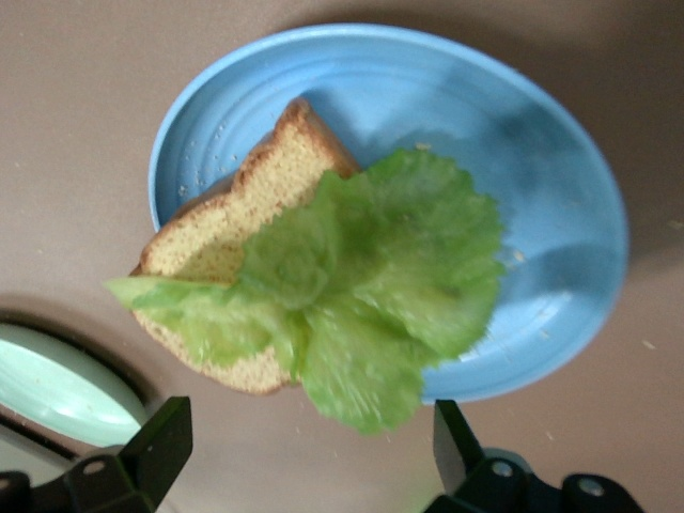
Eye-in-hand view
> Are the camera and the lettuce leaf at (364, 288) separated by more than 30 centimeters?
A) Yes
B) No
B
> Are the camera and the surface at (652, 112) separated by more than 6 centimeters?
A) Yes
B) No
A
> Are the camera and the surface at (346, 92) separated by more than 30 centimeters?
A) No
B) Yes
A
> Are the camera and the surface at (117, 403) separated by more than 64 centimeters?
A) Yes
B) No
B
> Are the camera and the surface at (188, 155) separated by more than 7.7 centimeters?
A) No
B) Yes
B
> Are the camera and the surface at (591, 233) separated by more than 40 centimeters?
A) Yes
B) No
B
